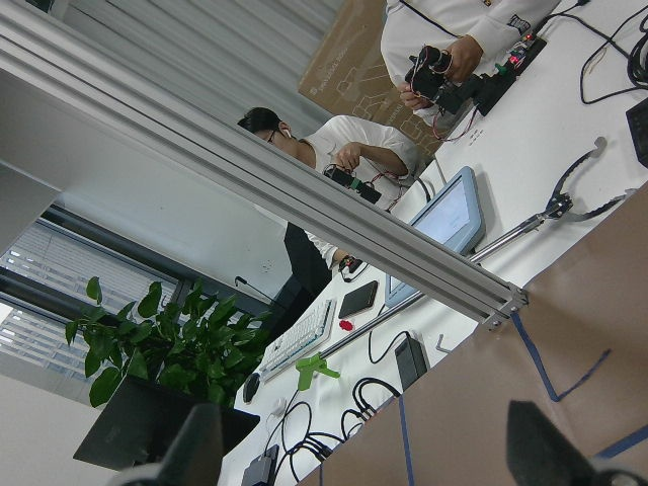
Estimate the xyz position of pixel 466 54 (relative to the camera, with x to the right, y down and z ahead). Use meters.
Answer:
(0.354, -0.477, 1.189)

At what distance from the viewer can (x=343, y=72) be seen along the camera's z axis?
2.824 meters

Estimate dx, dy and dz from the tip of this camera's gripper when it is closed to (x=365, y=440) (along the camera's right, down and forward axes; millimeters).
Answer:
(53, 274, 629)

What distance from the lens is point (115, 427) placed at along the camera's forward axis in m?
1.108

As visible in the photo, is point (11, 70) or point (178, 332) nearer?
point (11, 70)

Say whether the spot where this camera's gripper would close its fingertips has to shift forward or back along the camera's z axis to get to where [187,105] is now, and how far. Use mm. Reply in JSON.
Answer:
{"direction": "forward", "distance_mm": 311}

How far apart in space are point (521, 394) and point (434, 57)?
0.828 m

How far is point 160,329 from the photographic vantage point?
10.029ft

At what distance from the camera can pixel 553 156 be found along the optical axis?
2.706 feet

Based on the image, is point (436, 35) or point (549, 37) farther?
point (436, 35)

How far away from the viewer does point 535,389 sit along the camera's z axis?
0.541m

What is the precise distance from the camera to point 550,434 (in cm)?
12.1

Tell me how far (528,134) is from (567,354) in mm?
540

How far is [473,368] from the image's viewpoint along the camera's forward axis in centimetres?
64.4

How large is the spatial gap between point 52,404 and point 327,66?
2.408 metres

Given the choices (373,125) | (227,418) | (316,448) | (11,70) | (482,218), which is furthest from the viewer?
(373,125)

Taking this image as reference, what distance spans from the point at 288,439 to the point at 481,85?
3.279 feet

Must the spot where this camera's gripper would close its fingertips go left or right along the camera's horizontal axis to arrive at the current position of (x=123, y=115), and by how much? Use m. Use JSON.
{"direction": "left", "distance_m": 0.212}

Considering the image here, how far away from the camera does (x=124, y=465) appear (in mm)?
1219

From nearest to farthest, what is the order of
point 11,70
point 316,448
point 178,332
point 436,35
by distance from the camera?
point 11,70 < point 316,448 < point 436,35 < point 178,332

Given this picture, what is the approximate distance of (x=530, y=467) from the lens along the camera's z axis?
0.128m

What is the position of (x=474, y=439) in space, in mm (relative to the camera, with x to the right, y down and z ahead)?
(184, 245, 585)

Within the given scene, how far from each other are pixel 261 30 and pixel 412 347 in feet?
9.333

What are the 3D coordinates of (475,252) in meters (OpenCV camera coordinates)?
(0.282, 0.018, 0.892)

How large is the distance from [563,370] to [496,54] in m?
0.963

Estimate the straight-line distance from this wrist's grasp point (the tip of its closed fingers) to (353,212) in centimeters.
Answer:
38.4

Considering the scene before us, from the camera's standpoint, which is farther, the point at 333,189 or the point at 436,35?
the point at 436,35
